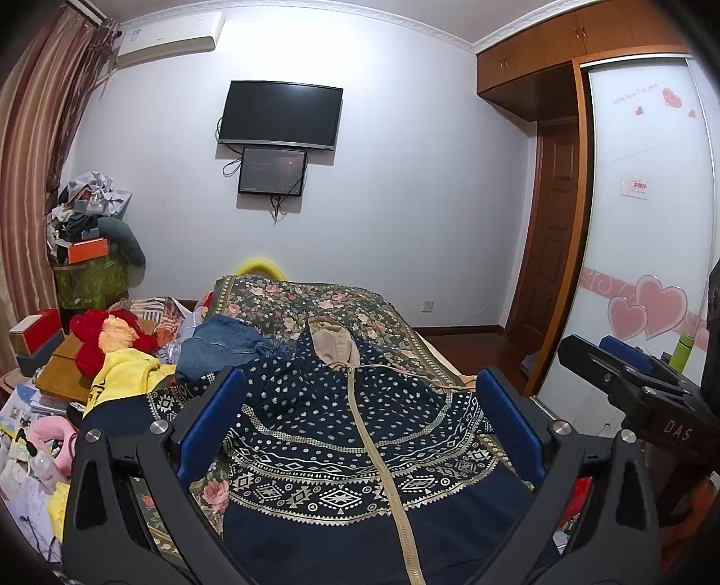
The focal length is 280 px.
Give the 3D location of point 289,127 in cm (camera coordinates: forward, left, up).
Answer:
(141.4, 42.8, 97.5)

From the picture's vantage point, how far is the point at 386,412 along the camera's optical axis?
49.9cm

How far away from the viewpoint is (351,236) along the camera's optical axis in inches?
70.77

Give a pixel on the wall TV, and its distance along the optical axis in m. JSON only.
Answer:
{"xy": [280, 114], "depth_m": 1.373}

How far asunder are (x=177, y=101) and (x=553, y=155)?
284.2 centimetres

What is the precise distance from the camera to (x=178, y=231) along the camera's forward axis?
148.1cm

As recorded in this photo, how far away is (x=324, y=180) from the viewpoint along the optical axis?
64.43 inches

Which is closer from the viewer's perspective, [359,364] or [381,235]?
[359,364]

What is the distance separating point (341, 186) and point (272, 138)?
21.31 inches

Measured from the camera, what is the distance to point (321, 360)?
2.116ft

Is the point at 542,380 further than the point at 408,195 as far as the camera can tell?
No

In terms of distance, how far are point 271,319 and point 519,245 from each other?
2203 mm

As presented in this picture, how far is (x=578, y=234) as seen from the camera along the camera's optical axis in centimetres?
100.6

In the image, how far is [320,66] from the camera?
136.8 cm

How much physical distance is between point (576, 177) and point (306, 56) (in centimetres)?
210.8

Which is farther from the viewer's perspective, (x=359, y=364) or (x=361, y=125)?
(x=361, y=125)

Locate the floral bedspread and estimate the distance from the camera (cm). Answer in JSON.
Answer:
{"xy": [292, 297], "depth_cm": 101.5}

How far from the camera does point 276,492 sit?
28.1 cm

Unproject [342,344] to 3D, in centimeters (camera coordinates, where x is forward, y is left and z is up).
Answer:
(66.5, 4.4, -13.3)

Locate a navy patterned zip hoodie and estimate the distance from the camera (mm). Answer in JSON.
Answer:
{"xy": [342, 450], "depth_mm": 371}
